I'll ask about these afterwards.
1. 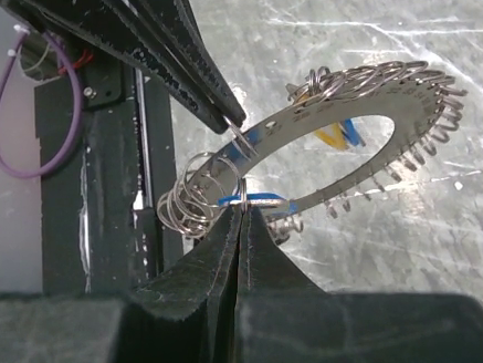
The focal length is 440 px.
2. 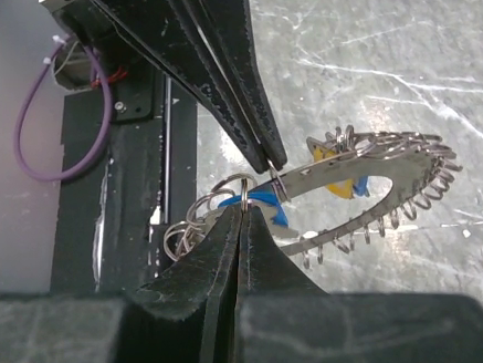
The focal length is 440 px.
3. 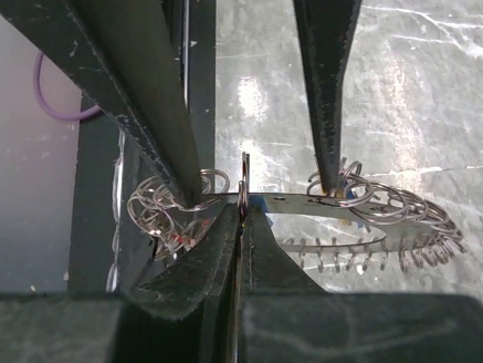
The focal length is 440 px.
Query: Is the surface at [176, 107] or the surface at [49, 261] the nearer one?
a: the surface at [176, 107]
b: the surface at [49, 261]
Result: a
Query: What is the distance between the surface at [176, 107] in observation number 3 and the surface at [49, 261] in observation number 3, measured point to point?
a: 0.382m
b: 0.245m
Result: a
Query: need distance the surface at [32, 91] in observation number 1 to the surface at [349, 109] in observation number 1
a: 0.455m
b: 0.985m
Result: a
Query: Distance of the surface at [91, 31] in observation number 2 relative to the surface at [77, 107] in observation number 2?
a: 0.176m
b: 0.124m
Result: b
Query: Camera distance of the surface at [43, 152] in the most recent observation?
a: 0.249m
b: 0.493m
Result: b
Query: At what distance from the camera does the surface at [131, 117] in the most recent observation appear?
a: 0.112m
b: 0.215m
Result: a
